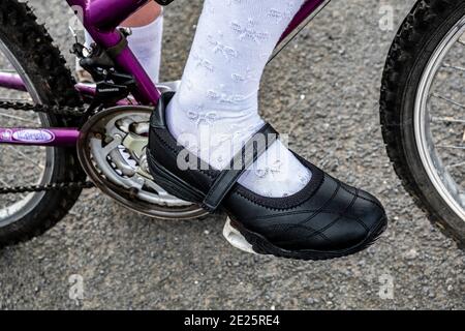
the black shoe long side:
23.6cm
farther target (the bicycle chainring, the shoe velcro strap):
The bicycle chainring
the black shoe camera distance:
108.7cm
